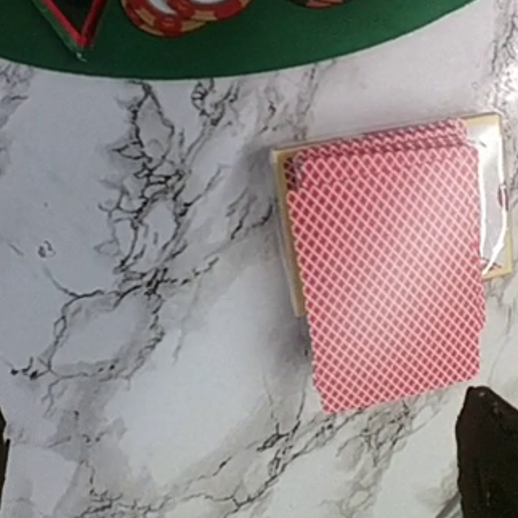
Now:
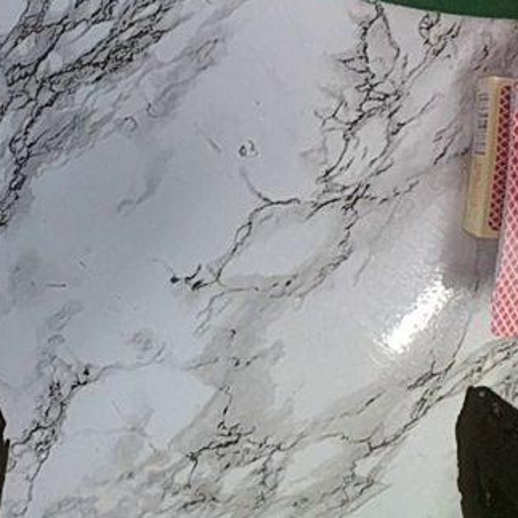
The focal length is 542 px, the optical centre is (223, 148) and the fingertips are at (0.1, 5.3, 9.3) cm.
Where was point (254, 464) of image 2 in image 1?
out of view
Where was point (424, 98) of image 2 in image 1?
[208, 173]
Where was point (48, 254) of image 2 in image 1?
out of view
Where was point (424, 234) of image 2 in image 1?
[235, 308]
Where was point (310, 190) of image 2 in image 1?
[110, 280]
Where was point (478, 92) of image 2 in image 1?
[269, 157]
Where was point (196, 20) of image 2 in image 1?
out of view
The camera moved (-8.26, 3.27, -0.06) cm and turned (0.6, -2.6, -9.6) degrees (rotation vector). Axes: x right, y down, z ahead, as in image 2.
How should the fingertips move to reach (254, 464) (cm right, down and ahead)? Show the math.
Match in image 1: out of view, so can't triangulate
Depth ≈ 23.1 cm
Right of the camera ≈ 1.5 cm
Down from the camera ≈ 15.2 cm
From the fingertips = (right, down, depth) - fingertips = (1.5, 15.2, 23.1) - (0.1, 5.3, 9.3) = (1.4, 9.9, 13.8) cm
Is that point where the fingertips would close? no
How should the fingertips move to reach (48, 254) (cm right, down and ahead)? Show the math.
Match in image 1: out of view, so can't triangulate
Depth ≈ 23.6 cm
Right of the camera ≈ -8.0 cm
Down from the camera ≈ 4.8 cm
From the fingertips = (right, down, depth) - fingertips = (-8.0, 4.8, 23.6) - (0.1, 5.3, 9.3) = (-8.1, -0.5, 14.3) cm
Is that point where the fingertips would close? no
